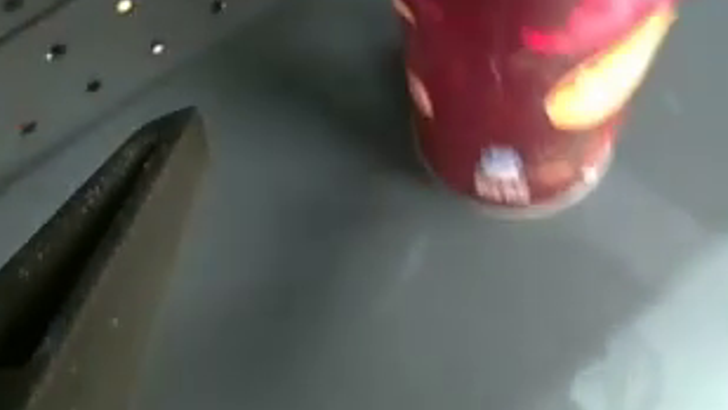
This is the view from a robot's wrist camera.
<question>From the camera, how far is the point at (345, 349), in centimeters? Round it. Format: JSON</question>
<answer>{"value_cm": 23}</answer>
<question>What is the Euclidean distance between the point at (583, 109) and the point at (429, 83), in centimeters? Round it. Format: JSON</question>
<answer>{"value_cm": 4}</answer>
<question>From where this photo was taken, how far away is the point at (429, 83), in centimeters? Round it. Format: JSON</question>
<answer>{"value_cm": 18}</answer>
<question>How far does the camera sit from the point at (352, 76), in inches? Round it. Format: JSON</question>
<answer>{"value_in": 10}</answer>
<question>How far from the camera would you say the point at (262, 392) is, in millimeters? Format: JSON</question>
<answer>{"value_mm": 228}</answer>
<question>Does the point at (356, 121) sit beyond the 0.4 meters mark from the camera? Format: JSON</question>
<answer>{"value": false}</answer>
